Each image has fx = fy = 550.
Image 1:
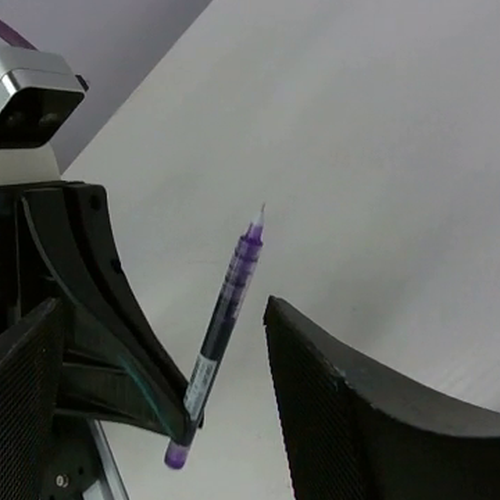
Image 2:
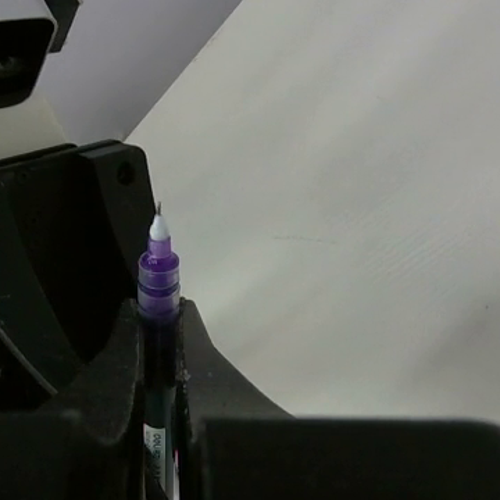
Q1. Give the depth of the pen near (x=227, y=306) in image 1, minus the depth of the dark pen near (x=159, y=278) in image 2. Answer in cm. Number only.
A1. 8.4

